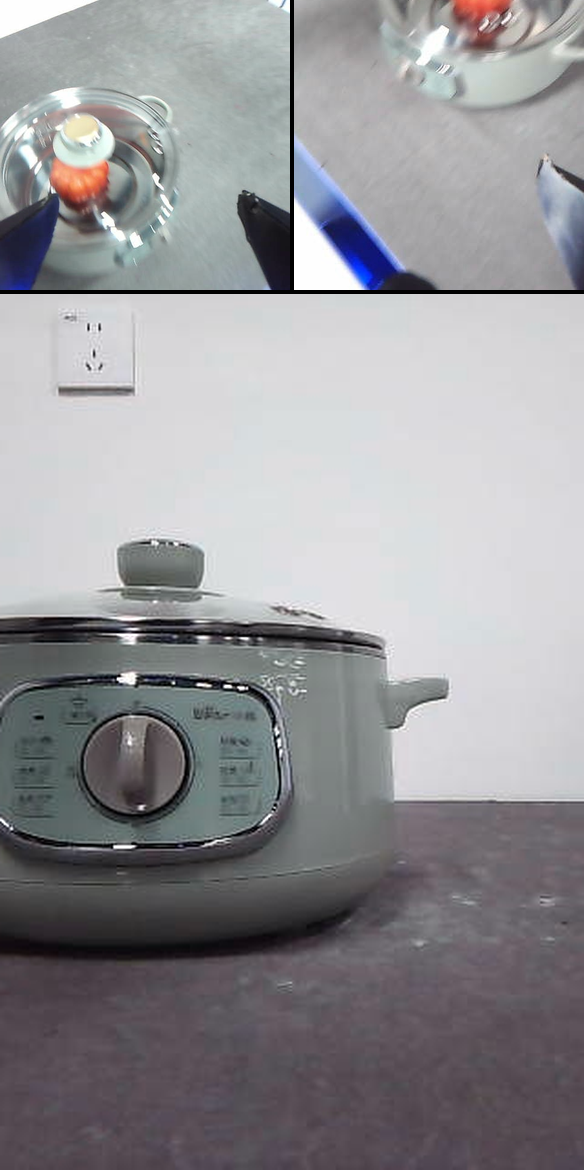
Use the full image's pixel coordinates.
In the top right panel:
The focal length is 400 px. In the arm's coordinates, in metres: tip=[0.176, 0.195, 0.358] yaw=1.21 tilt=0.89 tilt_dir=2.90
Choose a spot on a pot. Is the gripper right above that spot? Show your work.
Pot: at (507, 80)
Where the gripper would land: (440, 271)
Gap right in the picture ≈ 0.083 m
Gap up in the picture ≈ 0.177 m
Picture right, in the arm's axes = (cos(yaw), sin(yaw)) = (cos(1.21), sin(1.21)) = (0.353, 0.936)
Picture up, in the arm's axes = (-sin(yaw), cos(yaw)) = (-0.936, 0.353)
Move = gap right × picture right + gap up × picture up = 0.083 × (0.353, 0.936) + 0.177 × (-0.936, 0.353) = (-0.136, 0.140) m
New position = tip + move = (0.176, 0.195) + (-0.136, 0.140) = (0.040, 0.335) m
Length of the move = √((-0.136)² + 0.140²) = 0.195 m
Lined up (within 0.02 m)? 0.195 ≥ 0.02, so no
